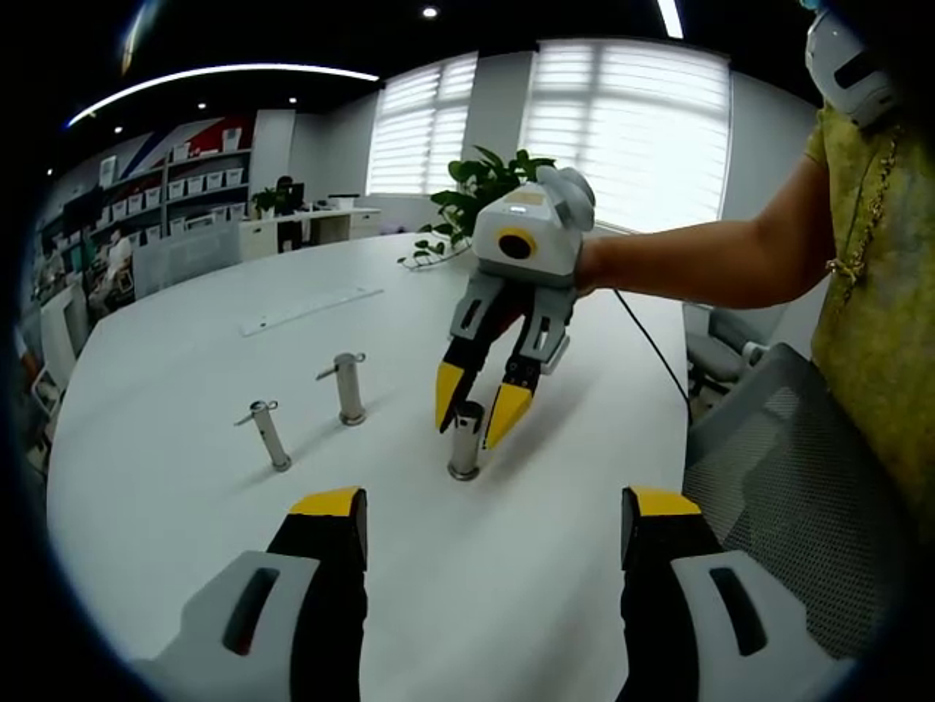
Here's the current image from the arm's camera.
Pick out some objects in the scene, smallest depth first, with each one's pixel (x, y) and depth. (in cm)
1. silver metal pin: [260, 410]; 17.0 cm
2. silver metal pin: [351, 413]; 25.8 cm
3. green potted plant: [481, 182]; 78.3 cm
4. white desk: [257, 239]; 198.2 cm
5. green potted plant: [265, 202]; 217.7 cm
6. white window blind: [421, 119]; 274.5 cm

